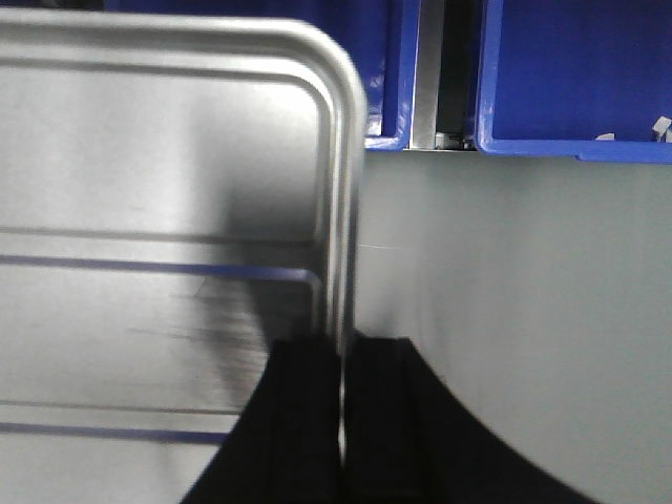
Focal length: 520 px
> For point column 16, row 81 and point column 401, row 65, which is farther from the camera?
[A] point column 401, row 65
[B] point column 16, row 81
A
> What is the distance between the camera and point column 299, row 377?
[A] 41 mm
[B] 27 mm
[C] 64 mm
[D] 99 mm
D
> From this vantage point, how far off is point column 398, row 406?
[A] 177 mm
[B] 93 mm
B
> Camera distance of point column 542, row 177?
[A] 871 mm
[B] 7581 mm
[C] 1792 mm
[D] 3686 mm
A
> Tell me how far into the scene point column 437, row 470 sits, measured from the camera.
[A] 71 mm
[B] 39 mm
A
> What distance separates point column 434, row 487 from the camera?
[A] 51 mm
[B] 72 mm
B
